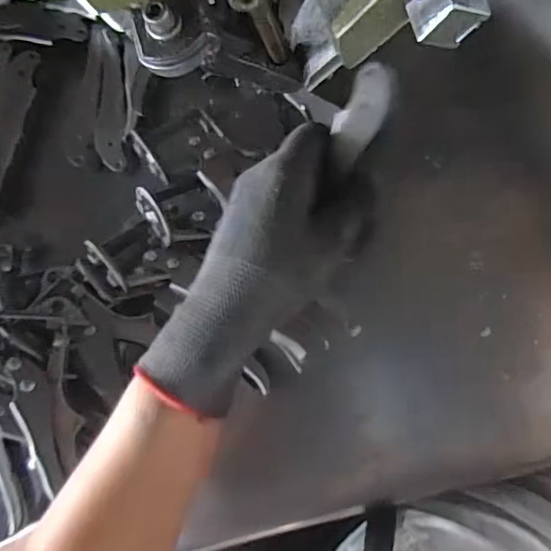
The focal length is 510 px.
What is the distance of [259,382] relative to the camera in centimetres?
35.8

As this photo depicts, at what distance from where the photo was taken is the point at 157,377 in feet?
0.778

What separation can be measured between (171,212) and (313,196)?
0.546 ft

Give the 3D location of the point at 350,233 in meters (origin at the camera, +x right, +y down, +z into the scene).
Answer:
(0.040, -0.022, 0.261)

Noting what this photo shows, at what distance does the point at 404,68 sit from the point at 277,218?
0.875 feet

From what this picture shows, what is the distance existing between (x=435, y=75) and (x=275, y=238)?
28.1 centimetres

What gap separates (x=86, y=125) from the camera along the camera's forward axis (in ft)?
1.387

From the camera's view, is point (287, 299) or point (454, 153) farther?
point (454, 153)

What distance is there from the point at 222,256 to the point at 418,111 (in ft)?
0.932

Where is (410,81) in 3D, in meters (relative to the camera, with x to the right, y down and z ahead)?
(0.120, -0.172, 0.437)

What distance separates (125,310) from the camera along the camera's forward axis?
397mm

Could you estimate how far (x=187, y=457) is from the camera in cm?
25.0

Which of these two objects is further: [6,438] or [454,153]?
[454,153]

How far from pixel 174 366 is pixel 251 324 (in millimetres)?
38

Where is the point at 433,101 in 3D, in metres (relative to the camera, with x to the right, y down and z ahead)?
(0.142, -0.155, 0.437)

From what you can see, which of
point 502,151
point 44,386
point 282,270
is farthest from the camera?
point 502,151

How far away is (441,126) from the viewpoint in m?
0.441

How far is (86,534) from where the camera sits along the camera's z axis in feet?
0.780

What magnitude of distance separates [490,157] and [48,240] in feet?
1.240

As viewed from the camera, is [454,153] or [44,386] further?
[454,153]

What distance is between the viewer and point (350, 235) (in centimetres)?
26.1

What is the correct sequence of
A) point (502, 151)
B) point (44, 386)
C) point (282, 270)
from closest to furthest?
point (282, 270) < point (44, 386) < point (502, 151)

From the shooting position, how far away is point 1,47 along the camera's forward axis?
440mm
